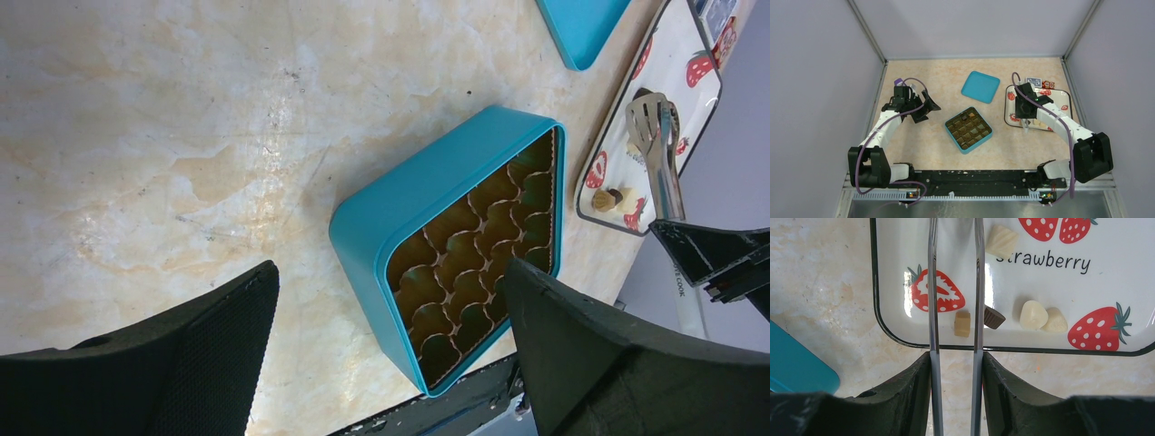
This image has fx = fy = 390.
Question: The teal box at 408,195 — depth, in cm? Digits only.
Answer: 25

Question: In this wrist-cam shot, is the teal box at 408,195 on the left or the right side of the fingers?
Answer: right

